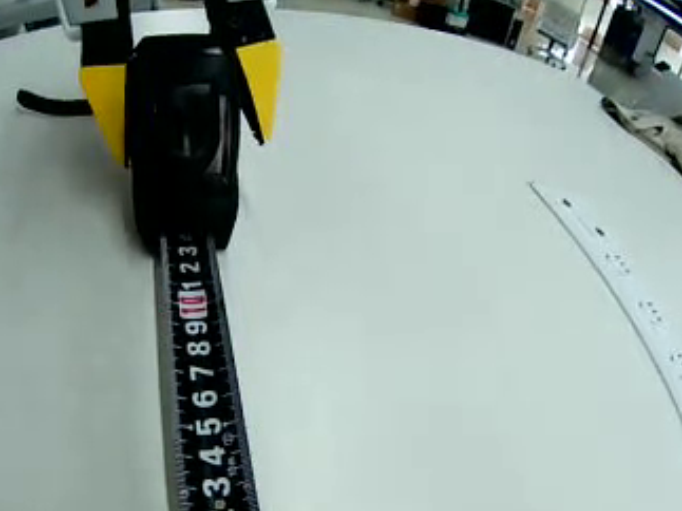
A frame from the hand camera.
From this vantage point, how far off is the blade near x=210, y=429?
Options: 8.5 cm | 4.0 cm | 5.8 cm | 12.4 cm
12.4 cm
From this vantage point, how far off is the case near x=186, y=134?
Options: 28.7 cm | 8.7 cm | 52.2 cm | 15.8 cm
15.8 cm
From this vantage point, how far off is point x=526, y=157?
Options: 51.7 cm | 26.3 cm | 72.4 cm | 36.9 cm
36.9 cm
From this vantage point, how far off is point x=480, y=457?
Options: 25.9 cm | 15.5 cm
15.5 cm
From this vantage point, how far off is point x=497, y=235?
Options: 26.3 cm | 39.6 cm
26.3 cm
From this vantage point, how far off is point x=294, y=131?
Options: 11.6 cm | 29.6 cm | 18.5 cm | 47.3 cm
29.6 cm
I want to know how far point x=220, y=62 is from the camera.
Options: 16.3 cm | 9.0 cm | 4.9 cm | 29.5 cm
16.3 cm
